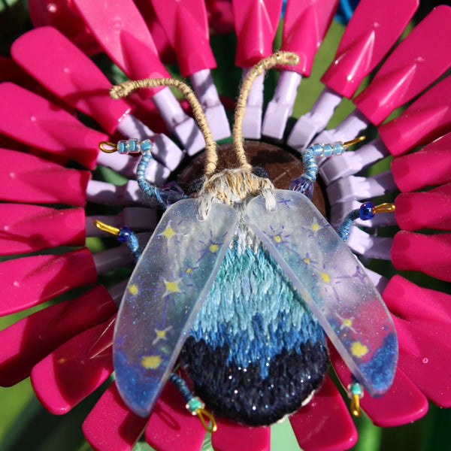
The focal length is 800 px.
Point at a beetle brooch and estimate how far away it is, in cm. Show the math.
Location: (247, 289)
Edges: (181, 82), (283, 416)
Apparent span = sqrt((283 - 181)**2 + (416 - 82)**2) = 349 px
True span ~ 5.1 cm
Depth = focal length * true span / apparent span = 800 * 5.1 / 349 = 11.7 cm
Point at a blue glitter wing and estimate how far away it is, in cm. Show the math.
Location: (167, 297)
Edges: (125, 401), (213, 202)
Apparent span = sqrt((213 - 125)**2 + (401 - 202)**2) = 218 px
True span ~ 3.2 cm
Depth = focal length * true span / apparent span = 800 * 3.2 / 218 = 11.7 cm
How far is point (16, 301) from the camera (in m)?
0.132
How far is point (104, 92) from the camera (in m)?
0.140
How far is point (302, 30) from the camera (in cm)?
14.4
